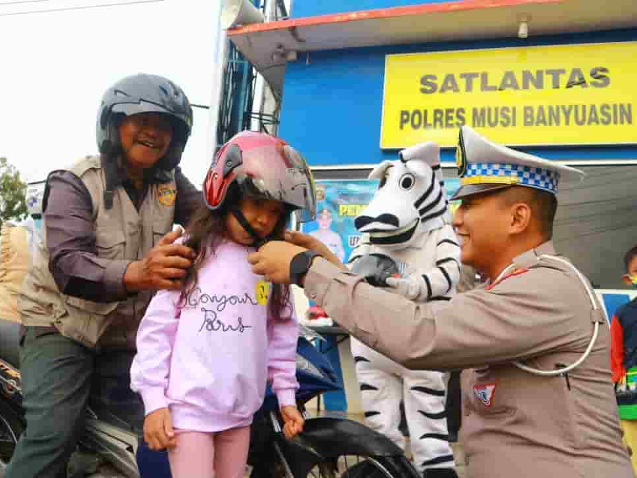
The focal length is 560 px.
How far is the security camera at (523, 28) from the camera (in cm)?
615.2
